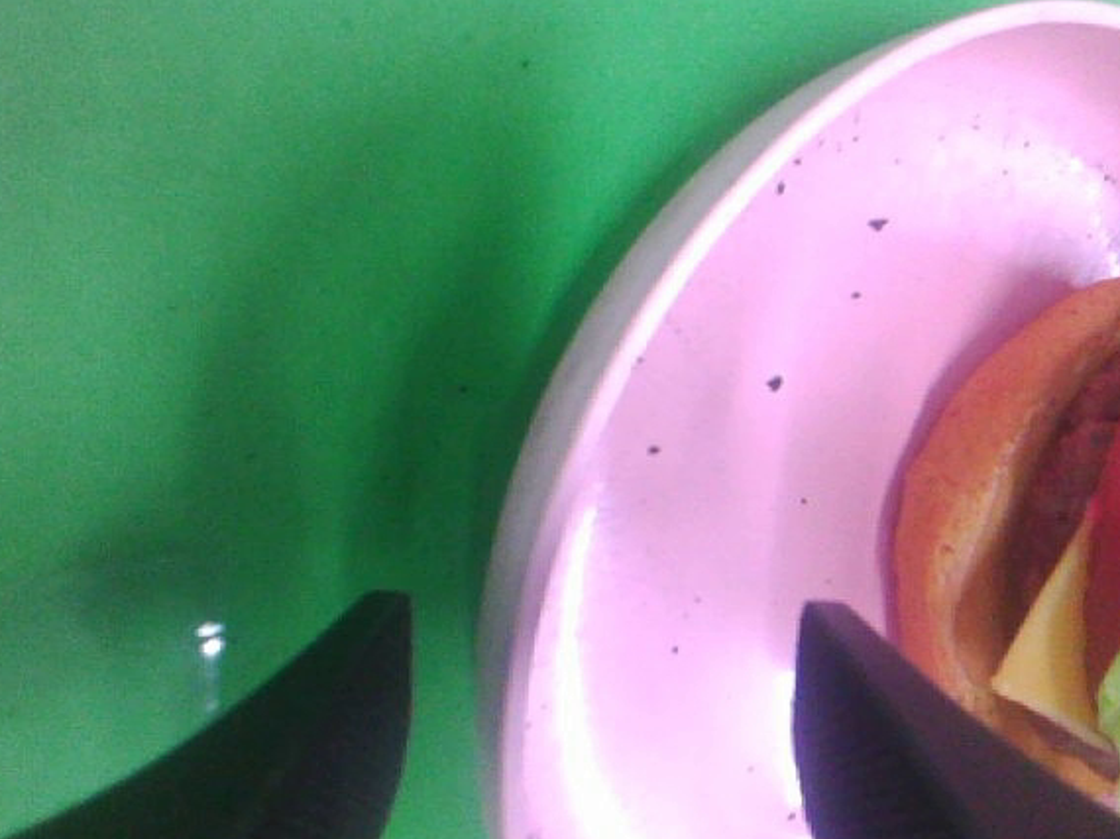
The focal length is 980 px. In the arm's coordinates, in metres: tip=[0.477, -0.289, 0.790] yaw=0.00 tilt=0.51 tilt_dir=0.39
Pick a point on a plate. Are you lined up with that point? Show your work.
Plate: at (773, 468)
Spot straight below the gripper: (530, 599)
Error right in the picture ≈ 0.043 m
Error up in the picture ≈ 0.015 m
Picture right, in the arm's axes = (cos(yaw), sin(yaw)) = (cos(0.00), sin(0.00)) = (1.000, 0.000)
Picture up, in the arm's axes = (-sin(yaw), cos(yaw)) = (0.000, 1.000)
Move = error right × picture right + error up × picture up = 0.043 × (1.000, 0.000) + 0.015 × (0.000, 1.000) = (0.043, 0.015) m
Target = tip + move = (0.477, -0.289) + (0.043, 0.015) = (0.520, -0.274) m
Distance to move = √(0.043² + 0.015²) = 0.046 m
Lined up (within 0.02 m)? 0.046 ≥ 0.02, so no
